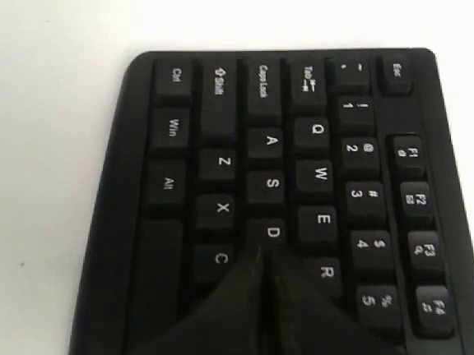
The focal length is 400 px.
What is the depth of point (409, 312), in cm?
14.1
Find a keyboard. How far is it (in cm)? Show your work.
Pixel: (315, 152)
Edges: (92, 221), (466, 221)
Size in pixels = 466 − 92 = 374 px
Actual size ≈ 14.2 cm
Distance from the camera = focal length × actual size ÷ size in pixels = 400 × 14.2 ÷ 374 = 15.2 cm
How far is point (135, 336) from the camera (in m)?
0.139
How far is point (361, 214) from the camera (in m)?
0.151
